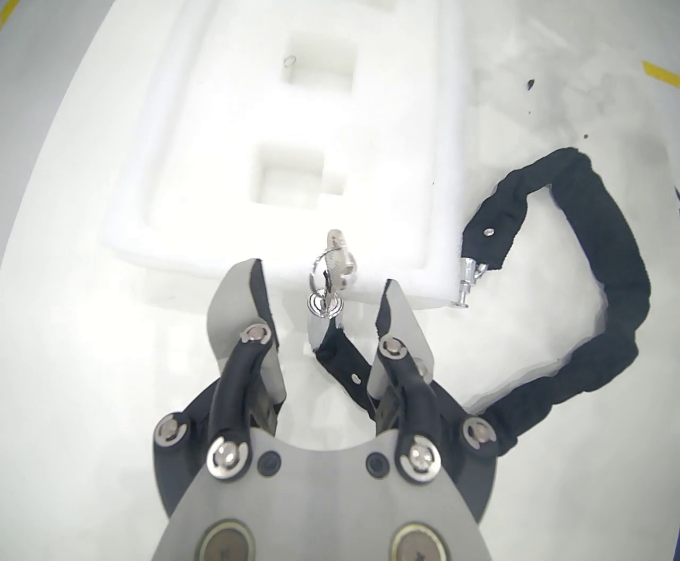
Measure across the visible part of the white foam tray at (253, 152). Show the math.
Actual size: about 20.2 cm
Opposite edges: (136, 132), (461, 154)
Size in pixels = sqrt((461 - 136)^2 + (154 - 132)^2) = 326 px
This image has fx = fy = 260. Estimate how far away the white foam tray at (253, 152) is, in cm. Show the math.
Depth = focal length * actual size / size in pixels = 260 * 20.2 / 326 = 16.1 cm
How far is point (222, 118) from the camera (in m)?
0.159
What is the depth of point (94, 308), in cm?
16.4
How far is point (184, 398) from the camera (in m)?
0.159
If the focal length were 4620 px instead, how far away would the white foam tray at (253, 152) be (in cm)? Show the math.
Depth = focal length * actual size / size in pixels = 4620 * 20.2 / 326 = 286.3 cm
